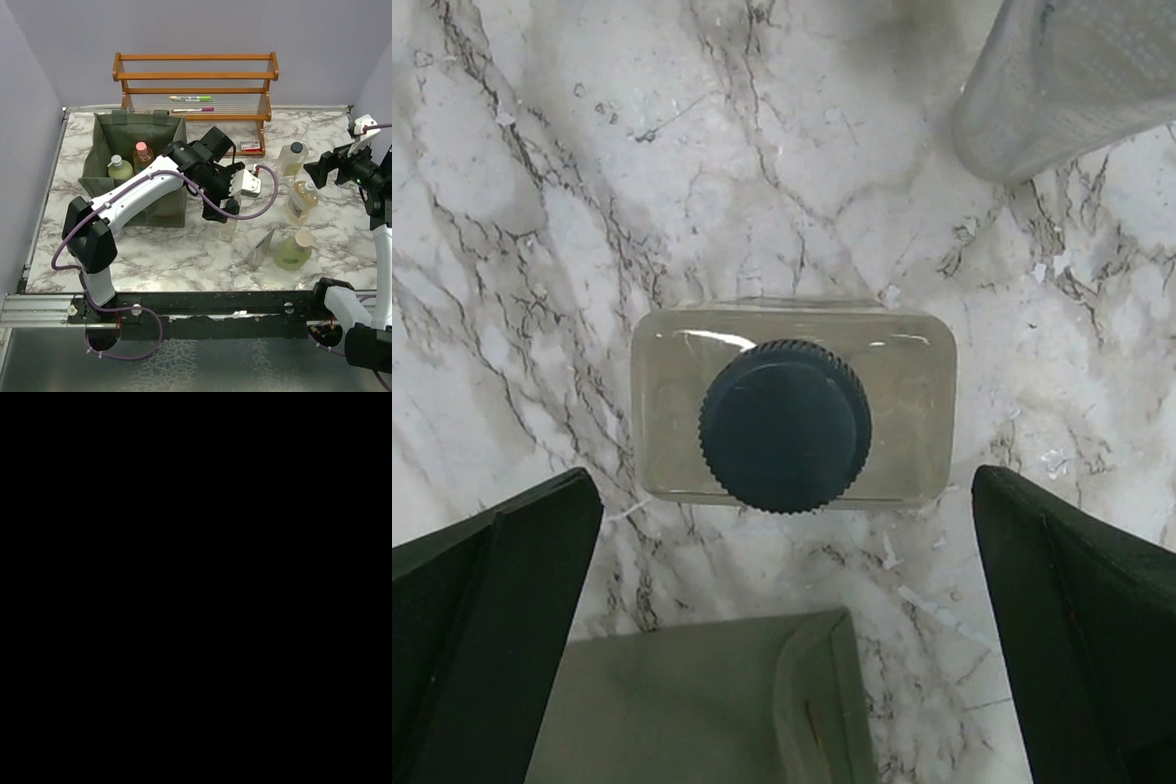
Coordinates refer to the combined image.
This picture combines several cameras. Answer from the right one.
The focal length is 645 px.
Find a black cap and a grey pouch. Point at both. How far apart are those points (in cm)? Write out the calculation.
Black cap: pixel (786, 427), depth ≈ 12.5 cm
Grey pouch: pixel (1139, 74), depth ≈ 15.7 cm
Offset in the image plane ≈ 12.1 cm
Depth offset = 15.7 - 12.5 = 3.2 cm
Total distance = √(offset in the image plane² + depth offset²) = √(12.1² + 3.2²) = 12.5 cm
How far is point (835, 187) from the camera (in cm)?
29.1
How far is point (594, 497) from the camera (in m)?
0.151
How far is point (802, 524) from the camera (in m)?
0.322
